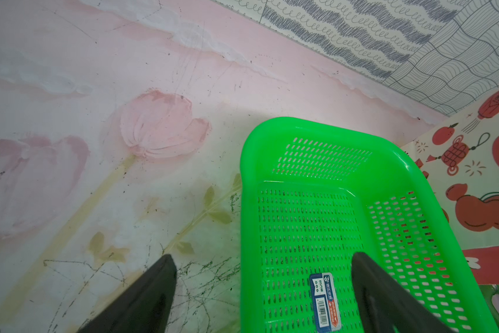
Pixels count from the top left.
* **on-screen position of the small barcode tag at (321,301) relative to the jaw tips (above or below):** below
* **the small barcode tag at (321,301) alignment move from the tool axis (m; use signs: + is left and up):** (-0.069, -0.167)
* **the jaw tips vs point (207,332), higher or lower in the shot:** higher
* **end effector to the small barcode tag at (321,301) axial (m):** 0.072
